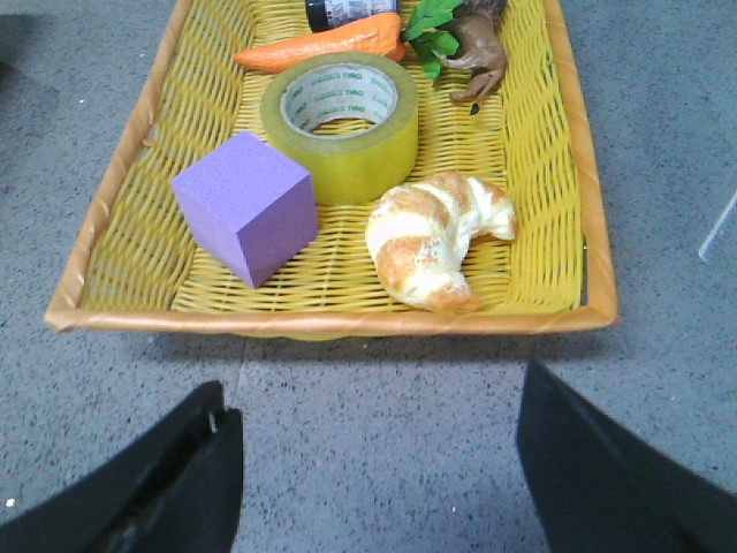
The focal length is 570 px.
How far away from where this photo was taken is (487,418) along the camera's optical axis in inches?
12.62

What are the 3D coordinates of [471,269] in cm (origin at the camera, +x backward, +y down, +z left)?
(-36.1, 0.4, -6.8)

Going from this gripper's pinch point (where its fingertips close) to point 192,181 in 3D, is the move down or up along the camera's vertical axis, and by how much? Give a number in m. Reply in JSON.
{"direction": "up", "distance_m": 0.079}

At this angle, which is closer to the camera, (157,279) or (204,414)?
(204,414)

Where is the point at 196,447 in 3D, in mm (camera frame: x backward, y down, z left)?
(-92, 30, 27)

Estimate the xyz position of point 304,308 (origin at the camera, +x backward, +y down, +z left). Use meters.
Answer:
(-0.348, 0.028, 0.037)

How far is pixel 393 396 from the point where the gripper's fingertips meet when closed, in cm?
22.0

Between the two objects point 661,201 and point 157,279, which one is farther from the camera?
point 661,201

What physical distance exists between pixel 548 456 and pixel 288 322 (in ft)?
0.629

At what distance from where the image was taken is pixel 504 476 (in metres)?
0.304

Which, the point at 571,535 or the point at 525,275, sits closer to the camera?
the point at 571,535

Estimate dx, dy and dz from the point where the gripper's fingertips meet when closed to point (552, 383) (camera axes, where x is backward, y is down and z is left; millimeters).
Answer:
(12, -10, -31)

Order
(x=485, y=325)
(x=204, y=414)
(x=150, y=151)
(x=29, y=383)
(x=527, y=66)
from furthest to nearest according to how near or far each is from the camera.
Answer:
(x=527, y=66)
(x=150, y=151)
(x=29, y=383)
(x=485, y=325)
(x=204, y=414)

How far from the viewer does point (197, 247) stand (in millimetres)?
379

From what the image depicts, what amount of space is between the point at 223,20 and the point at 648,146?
1.180 ft

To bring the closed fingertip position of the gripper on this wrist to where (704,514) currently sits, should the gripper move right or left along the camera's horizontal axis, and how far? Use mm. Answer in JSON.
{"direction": "right", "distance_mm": 36}

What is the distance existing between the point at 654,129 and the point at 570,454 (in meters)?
0.418

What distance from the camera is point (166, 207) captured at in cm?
37.2

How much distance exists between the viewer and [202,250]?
376mm

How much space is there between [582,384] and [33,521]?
1.016 feet

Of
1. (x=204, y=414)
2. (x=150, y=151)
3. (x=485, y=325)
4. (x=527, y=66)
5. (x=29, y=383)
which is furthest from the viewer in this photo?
(x=527, y=66)

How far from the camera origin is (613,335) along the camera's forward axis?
0.344 metres

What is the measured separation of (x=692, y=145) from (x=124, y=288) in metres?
0.406

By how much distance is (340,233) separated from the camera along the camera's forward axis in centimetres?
38.2

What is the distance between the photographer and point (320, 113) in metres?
0.441

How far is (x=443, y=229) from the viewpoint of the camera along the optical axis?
1.076 ft

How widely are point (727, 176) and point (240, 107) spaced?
37.4 cm
